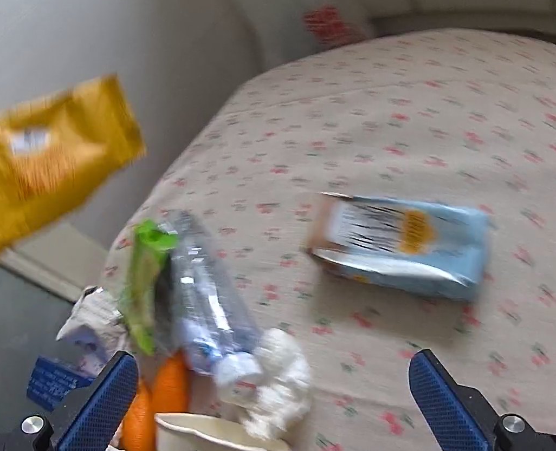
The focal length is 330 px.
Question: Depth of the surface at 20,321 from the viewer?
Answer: 0.310 m.

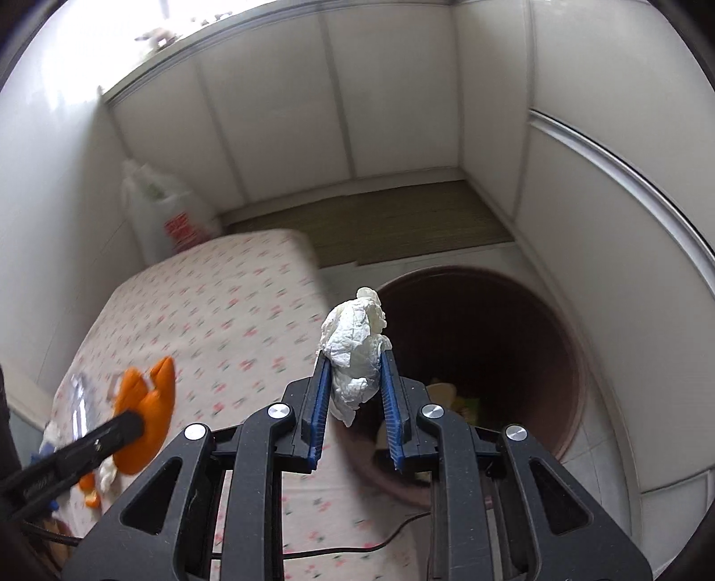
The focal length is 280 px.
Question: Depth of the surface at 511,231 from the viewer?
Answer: 0.731 m.

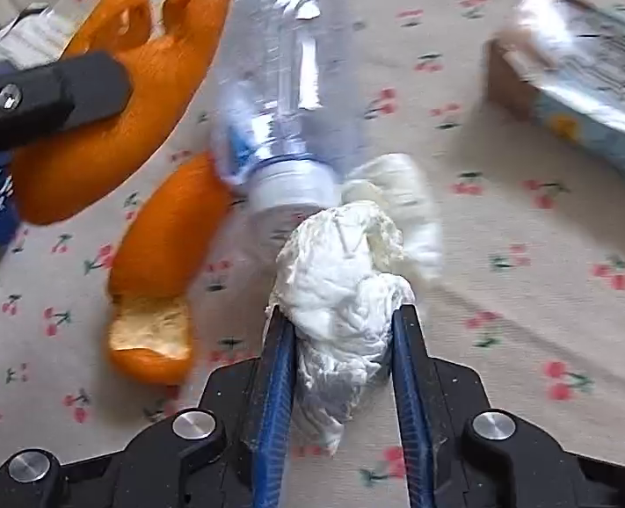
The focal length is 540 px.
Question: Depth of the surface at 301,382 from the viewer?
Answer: 0.108 m.

